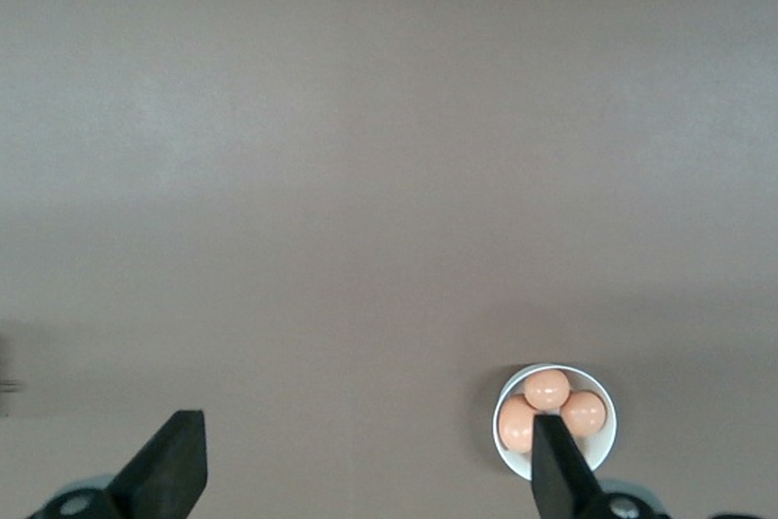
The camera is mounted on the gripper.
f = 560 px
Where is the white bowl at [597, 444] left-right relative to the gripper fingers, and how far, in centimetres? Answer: 19.5 centimetres to the right
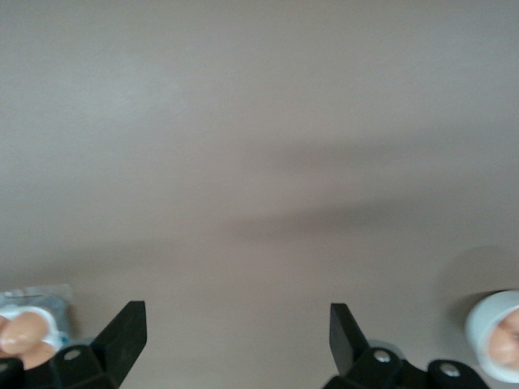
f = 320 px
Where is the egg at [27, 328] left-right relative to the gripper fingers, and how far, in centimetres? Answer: 26.4 centimetres to the left
